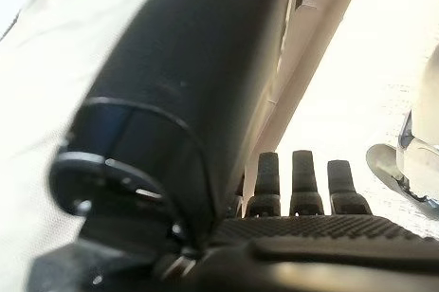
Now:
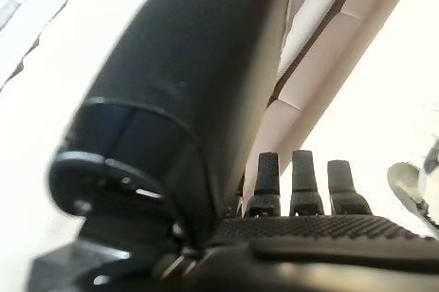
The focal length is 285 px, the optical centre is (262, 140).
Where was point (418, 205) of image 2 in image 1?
[399, 182]
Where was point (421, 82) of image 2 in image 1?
[385, 66]
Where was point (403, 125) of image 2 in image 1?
[374, 109]
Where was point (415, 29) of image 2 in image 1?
[374, 17]
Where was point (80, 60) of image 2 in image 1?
[38, 76]
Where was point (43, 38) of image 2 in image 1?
out of view
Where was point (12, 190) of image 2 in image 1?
out of view
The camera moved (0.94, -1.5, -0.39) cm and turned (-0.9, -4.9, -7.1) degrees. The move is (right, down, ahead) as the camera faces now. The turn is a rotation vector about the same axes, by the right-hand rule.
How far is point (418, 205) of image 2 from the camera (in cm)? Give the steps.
In image 1: (399, 182)
Lens distortion: small
Corrected for the turn = (399, 182) rotated by (0.9, 4.9, 7.1) degrees = (424, 198)
Parallax in y = 198 − 205 = -7 px, too small to triangulate
Depth ≈ 58.1 cm
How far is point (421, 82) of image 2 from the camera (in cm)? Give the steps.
In image 1: (385, 66)
Lens distortion: small
Corrected for the turn = (385, 66) rotated by (0.9, 4.9, 7.1) degrees = (425, 76)
Parallax in y = 76 − 82 = -6 px, too small to triangulate
Depth ≈ 72.5 cm
